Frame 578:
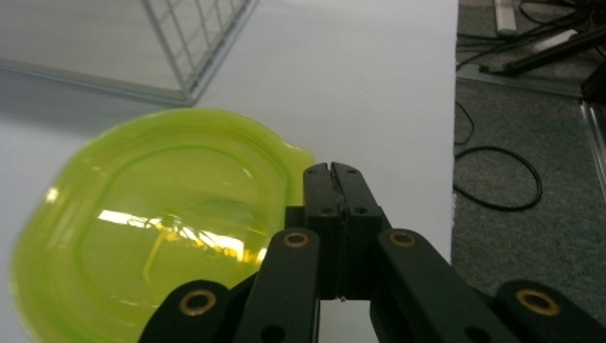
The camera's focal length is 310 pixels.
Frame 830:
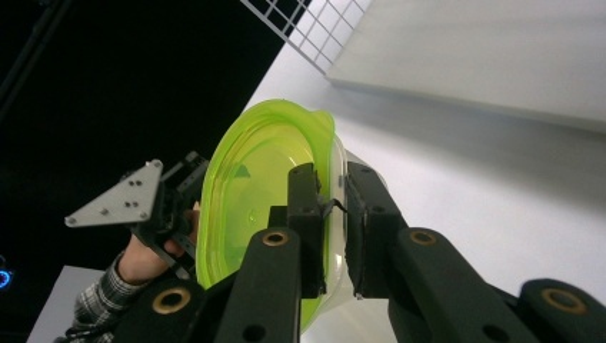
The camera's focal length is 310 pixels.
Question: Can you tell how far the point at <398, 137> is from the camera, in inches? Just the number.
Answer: 11

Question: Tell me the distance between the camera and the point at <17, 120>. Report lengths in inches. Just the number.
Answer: 37

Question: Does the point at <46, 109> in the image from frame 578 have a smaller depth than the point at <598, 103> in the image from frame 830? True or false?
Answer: false

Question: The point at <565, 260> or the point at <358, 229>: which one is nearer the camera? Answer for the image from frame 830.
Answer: point at <358, 229>

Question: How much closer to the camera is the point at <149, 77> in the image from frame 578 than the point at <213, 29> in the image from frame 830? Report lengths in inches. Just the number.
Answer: 35

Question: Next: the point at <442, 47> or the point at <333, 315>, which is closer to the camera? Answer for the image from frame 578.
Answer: point at <333, 315>

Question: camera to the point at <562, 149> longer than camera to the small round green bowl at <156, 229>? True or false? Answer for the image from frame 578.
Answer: true

